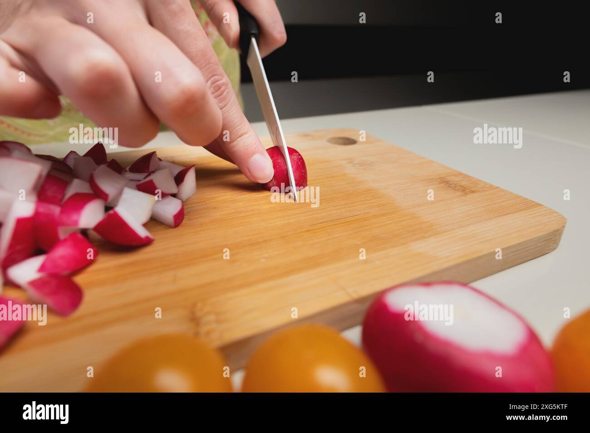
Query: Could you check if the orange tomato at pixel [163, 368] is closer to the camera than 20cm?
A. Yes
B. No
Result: A.
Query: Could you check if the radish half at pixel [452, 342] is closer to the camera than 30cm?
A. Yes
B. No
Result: A.
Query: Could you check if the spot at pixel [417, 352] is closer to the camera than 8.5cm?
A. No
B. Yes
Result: A.
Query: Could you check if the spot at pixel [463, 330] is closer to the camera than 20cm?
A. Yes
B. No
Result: A.
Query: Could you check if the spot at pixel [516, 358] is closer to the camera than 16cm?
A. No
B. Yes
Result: B.
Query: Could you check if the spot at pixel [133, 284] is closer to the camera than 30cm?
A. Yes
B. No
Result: A.
